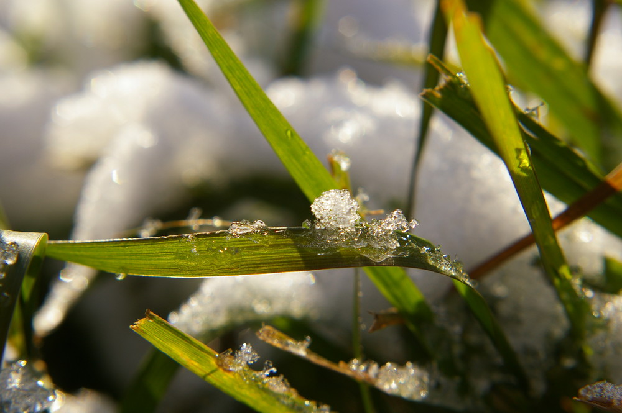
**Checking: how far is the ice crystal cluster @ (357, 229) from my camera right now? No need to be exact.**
~3 inches.

